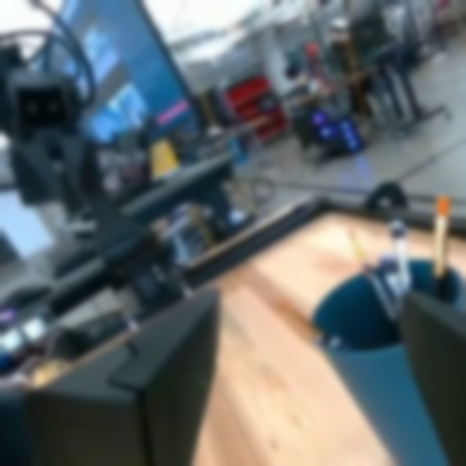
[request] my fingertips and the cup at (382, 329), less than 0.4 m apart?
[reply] Yes.
